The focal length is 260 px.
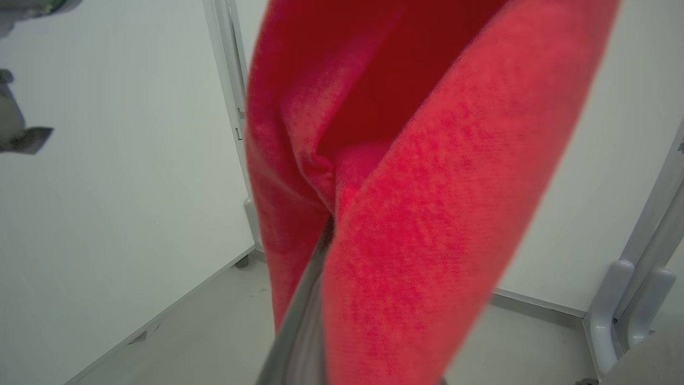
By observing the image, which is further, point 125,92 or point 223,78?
point 223,78

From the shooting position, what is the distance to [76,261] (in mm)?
469

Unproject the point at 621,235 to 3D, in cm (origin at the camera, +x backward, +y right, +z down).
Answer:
(-47.3, 53.3, 8.2)

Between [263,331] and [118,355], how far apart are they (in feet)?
1.177

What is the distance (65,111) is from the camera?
16.67 inches

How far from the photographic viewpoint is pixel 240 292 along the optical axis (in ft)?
2.581

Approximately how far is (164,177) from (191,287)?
305 mm

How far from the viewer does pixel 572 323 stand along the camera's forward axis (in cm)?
60.6

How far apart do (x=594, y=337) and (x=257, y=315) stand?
77.4cm

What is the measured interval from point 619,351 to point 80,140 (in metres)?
1.090

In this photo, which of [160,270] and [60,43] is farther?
[160,270]

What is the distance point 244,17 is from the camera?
674 mm

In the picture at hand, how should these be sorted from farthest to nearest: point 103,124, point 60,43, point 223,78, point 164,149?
point 223,78 → point 164,149 → point 103,124 → point 60,43

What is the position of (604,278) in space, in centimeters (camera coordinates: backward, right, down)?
(-51.3, 54.0, 17.7)

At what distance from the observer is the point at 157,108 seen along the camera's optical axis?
1.790ft

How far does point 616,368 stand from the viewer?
0.347m

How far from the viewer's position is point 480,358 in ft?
1.828

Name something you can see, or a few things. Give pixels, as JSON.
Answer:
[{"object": "clothing", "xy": [417, 224]}]
